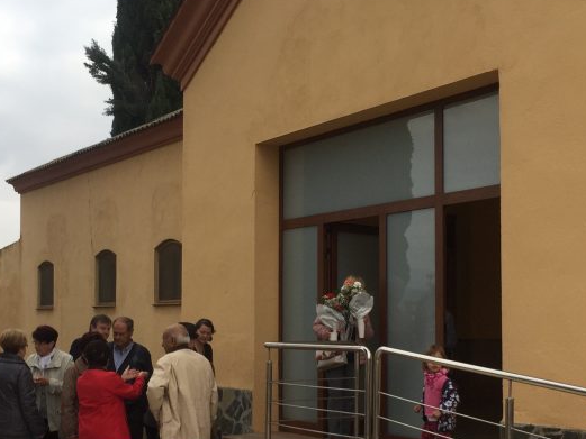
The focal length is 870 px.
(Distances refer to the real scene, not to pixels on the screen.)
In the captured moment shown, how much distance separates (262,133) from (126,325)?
3.08 meters

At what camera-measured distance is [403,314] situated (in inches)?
322

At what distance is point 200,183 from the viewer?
10.7 meters

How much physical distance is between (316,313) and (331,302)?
4.25 feet

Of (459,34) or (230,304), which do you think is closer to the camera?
(459,34)

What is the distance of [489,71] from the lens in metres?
7.06

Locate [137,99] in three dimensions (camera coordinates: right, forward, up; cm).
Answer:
(-364, 2063, 280)

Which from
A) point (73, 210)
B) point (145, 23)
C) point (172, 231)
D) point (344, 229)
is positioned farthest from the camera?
point (145, 23)

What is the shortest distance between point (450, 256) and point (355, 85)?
92.2 inches

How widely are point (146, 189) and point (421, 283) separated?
577 centimetres

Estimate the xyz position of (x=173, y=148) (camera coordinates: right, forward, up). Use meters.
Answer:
(-1.65, 12.12, 0.97)

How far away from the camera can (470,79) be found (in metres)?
7.24

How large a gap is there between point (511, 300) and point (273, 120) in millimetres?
3786

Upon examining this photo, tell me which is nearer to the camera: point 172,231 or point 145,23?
point 172,231

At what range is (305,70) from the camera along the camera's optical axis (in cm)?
911

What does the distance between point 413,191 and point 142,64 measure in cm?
1375

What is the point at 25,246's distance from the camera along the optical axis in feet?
52.9

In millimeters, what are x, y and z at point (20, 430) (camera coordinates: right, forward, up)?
(-2291, 7183, -1777)

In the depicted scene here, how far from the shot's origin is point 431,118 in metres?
7.99

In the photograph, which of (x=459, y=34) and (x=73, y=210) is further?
(x=73, y=210)

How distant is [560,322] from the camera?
628cm

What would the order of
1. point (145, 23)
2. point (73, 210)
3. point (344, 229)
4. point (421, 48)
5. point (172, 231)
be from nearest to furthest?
point (421, 48)
point (344, 229)
point (172, 231)
point (73, 210)
point (145, 23)

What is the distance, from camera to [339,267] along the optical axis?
364 inches
